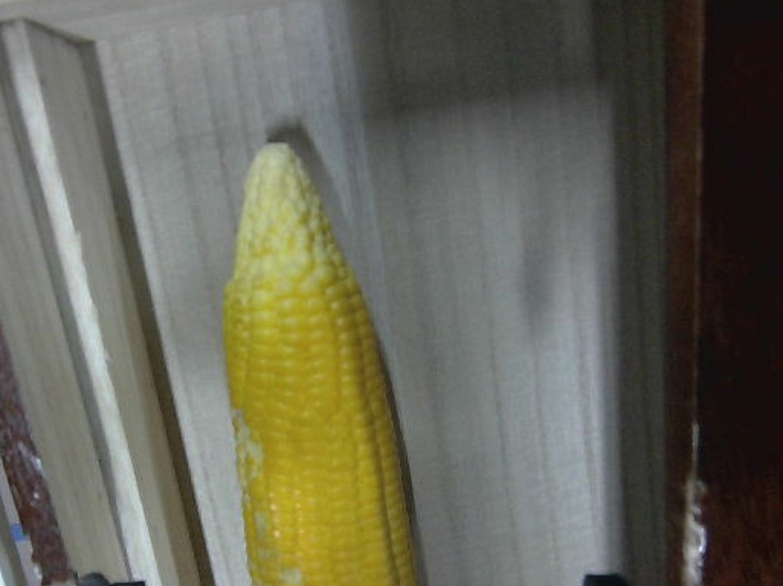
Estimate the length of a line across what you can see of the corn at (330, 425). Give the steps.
Actual size ≈ 4.6 cm
Edges: (234, 439), (396, 416)
Size in the image = √((396 - 234)² + (439 - 416)²) = 164 px
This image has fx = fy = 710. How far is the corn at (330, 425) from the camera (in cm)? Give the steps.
Distance = focal length · actual size / size in the image = 710 · 4.6 / 164 = 19.9 cm
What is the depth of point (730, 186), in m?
0.13
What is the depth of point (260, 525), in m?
0.19
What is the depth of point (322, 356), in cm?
18.2
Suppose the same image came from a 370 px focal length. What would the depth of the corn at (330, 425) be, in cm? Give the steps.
Distance = focal length · actual size / size in the image = 370 · 4.6 / 164 = 10.4 cm
